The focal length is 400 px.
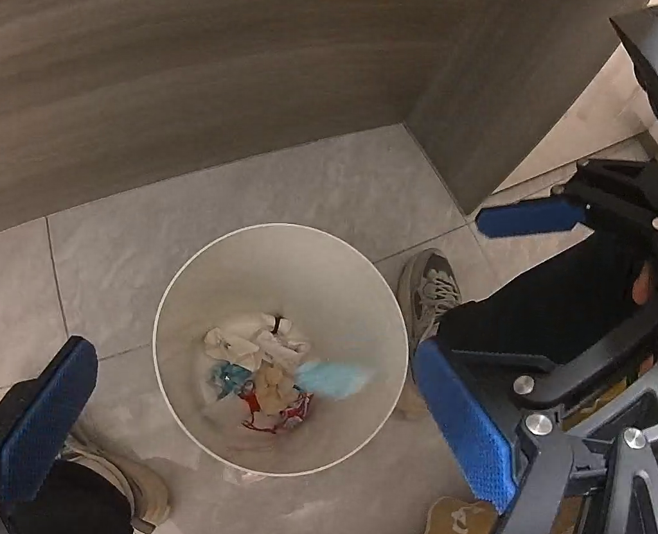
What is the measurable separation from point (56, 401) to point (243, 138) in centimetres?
64.8

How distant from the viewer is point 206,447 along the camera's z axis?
0.296m

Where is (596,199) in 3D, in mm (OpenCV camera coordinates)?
(125, -27, 150)

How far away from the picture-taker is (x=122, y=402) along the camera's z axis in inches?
20.03

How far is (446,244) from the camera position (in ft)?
2.550

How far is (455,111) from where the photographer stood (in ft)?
2.398

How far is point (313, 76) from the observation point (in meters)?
0.593

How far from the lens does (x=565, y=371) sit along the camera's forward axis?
0.354ft

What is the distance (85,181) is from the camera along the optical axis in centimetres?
55.3

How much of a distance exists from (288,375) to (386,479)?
0.241 metres

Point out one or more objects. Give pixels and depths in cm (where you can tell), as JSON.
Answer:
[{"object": "white round bin", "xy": [193, 294], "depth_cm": 39.7}, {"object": "light blue mask", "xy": [337, 378]}, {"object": "wood-grain panel", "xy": [167, 51], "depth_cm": 41.3}]

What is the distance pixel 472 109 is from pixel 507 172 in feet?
0.447

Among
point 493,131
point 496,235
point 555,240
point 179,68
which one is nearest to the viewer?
point 496,235

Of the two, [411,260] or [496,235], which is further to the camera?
[411,260]

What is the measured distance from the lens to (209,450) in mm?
286

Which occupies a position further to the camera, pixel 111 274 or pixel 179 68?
pixel 111 274

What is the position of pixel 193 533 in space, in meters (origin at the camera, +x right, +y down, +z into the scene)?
(-0.176, 0.399, 0.463)

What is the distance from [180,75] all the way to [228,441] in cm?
50.3
